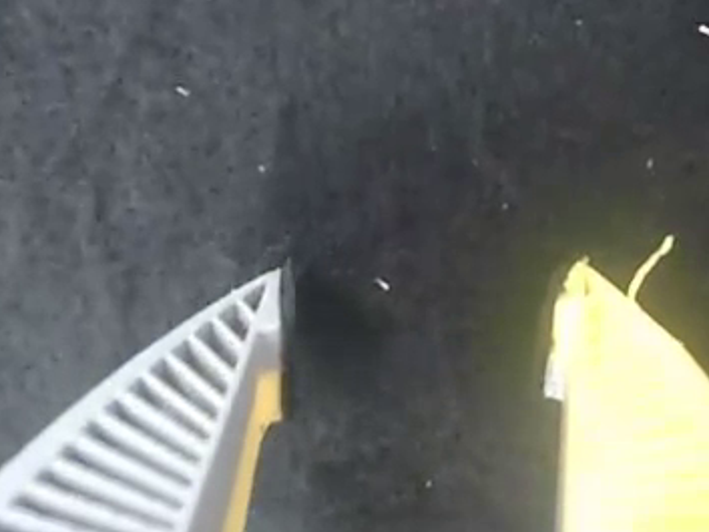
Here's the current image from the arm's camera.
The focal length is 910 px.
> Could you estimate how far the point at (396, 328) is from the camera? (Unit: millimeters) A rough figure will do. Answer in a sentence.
Relative to the camera, the point at (396, 328) sits at a depth of 125mm.
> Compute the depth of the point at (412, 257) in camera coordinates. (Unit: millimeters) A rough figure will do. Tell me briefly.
The point at (412, 257) lies at roughly 122mm from the camera.
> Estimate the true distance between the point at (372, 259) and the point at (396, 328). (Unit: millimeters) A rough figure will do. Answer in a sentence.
distance from the point at (372, 259) to the point at (396, 328) is roughly 10mm
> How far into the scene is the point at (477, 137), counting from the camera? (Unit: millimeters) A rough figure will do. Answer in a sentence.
The photo places the point at (477, 137) at a depth of 118mm.
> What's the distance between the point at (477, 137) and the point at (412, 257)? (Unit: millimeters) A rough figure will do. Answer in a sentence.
distance from the point at (477, 137) to the point at (412, 257) is roughly 18mm
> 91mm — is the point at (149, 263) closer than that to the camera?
No
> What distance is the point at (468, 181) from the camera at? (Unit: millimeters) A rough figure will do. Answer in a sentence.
From where the picture was taken, the point at (468, 181) is about 119mm away.
